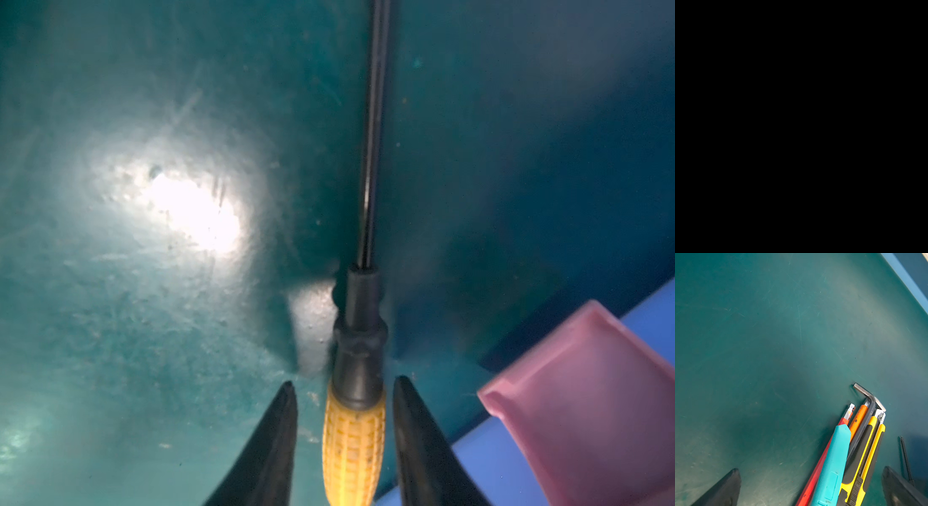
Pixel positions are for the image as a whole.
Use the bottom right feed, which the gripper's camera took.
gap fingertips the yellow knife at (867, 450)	12.8 centimetres
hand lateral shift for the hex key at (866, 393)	right: 8.9 centimetres
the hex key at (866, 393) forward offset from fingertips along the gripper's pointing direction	13.1 centimetres
